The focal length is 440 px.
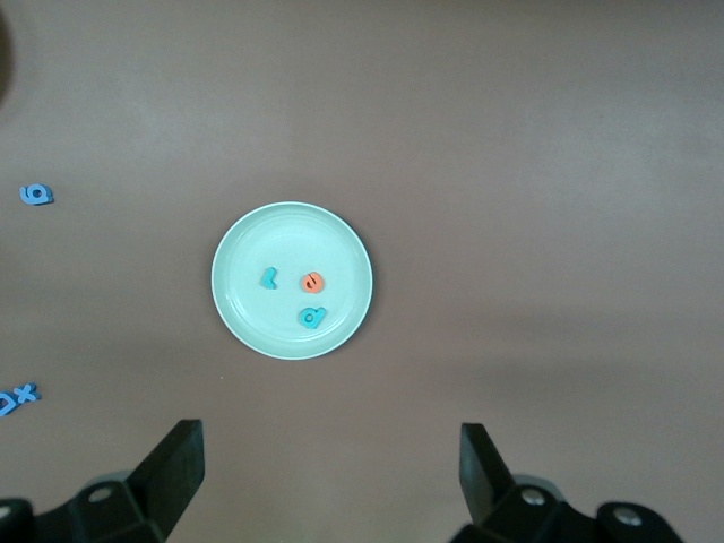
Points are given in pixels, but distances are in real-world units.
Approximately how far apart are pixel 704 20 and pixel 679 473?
0.586m

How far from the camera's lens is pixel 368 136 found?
537 mm

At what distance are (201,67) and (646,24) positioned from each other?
0.534m

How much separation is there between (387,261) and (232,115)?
262 millimetres

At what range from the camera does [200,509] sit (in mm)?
616

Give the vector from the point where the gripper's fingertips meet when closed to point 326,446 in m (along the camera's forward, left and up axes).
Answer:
(0.437, 0.042, -0.179)

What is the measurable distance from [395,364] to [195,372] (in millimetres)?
269

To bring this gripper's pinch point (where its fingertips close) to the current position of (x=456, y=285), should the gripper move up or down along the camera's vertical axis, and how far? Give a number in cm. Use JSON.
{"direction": "up", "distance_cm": 4.4}

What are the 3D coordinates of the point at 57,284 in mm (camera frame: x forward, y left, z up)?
(567, 403, -15)

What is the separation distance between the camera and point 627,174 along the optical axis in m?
0.544

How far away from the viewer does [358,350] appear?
58.0cm

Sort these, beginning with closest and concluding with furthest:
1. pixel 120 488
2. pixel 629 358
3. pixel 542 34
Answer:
pixel 120 488, pixel 542 34, pixel 629 358

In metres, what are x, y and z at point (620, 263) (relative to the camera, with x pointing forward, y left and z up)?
(0.561, -0.330, 0.013)

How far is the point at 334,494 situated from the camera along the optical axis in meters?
0.612

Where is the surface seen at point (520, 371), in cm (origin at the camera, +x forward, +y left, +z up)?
(58.4, -20.9, -13.2)

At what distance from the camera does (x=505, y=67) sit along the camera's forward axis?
0.524m

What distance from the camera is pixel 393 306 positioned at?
570mm

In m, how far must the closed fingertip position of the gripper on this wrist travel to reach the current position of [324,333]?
0.407

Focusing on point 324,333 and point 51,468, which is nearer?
point 324,333

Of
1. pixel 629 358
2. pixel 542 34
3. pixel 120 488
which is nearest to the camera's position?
pixel 120 488

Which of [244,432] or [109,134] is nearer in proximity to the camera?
[109,134]

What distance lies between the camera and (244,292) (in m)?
0.560

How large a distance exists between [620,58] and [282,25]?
40.8 centimetres

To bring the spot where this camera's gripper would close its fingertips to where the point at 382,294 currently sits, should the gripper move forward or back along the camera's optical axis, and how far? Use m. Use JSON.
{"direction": "forward", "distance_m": 0.405}

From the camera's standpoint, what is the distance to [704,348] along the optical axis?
0.579 meters

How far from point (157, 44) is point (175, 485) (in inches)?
21.74

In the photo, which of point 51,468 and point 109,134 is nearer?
point 109,134
